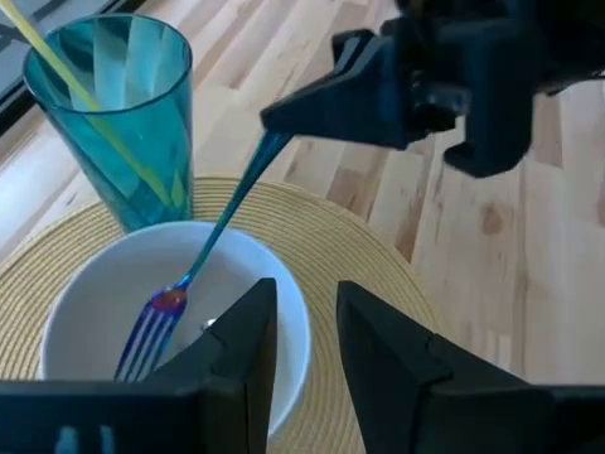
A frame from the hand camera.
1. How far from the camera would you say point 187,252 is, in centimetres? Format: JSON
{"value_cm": 28.4}
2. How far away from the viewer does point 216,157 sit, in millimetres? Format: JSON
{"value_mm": 414}
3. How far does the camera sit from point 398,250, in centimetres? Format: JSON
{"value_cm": 37.4}
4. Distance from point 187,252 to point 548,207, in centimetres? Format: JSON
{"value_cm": 35.7}
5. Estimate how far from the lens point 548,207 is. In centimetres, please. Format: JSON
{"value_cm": 42.2}
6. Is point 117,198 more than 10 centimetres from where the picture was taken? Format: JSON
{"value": true}
